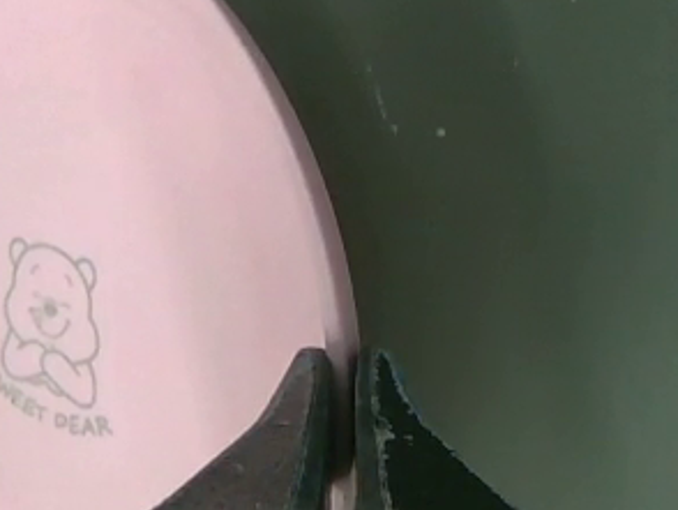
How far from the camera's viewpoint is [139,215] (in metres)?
0.20

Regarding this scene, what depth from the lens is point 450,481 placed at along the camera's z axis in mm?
91

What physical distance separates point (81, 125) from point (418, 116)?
0.08 m

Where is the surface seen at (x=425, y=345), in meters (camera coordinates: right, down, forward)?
(0.020, 0.021, 0.213)

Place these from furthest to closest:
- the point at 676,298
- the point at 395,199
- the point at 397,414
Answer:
1. the point at 395,199
2. the point at 676,298
3. the point at 397,414

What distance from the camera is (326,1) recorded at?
0.22 meters

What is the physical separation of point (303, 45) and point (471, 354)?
0.09 m

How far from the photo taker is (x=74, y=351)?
21.6 cm

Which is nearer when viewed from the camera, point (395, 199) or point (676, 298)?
point (676, 298)

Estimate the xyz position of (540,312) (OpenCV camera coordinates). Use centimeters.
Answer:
(4.5, 1.3, 20.0)

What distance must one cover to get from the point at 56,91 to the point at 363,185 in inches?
2.87

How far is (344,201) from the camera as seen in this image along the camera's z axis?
8.69 inches

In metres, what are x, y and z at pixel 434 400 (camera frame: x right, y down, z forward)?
(0.023, 0.034, 0.213)

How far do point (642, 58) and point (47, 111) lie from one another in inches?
5.16

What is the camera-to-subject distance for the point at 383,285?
217mm

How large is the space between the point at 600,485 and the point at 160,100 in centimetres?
12.5

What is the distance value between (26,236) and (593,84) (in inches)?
5.34

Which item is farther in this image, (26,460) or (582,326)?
(26,460)

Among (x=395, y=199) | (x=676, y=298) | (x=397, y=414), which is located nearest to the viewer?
(x=397, y=414)

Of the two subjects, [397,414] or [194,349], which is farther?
[194,349]

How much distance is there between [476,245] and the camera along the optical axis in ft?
0.68

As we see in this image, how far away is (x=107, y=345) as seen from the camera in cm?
21.0

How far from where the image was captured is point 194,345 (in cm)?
19.5
